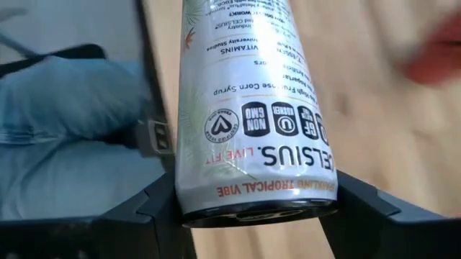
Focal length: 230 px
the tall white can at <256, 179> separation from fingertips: 44 mm.
